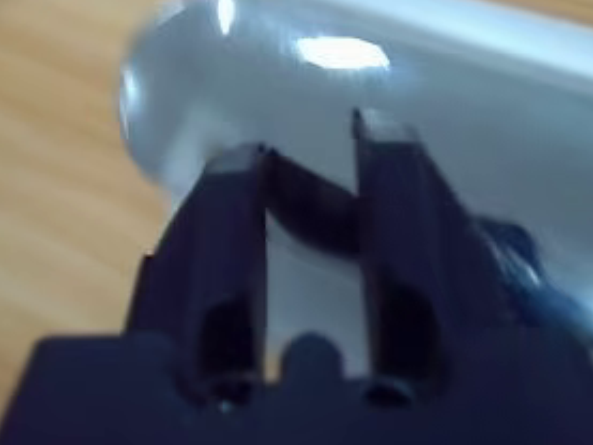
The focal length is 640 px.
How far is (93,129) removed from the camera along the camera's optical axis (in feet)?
1.266

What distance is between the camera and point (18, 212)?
1.261 ft

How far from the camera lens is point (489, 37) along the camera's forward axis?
0.122 metres

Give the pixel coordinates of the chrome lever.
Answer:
(504,223)

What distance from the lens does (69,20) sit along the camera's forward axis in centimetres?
40.6

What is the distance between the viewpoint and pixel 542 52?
12.0 centimetres

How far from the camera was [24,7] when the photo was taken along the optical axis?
1.363ft

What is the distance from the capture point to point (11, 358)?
0.366 m

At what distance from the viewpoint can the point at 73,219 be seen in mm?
377

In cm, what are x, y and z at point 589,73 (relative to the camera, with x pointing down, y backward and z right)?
(-2.8, -11.6, 5.5)
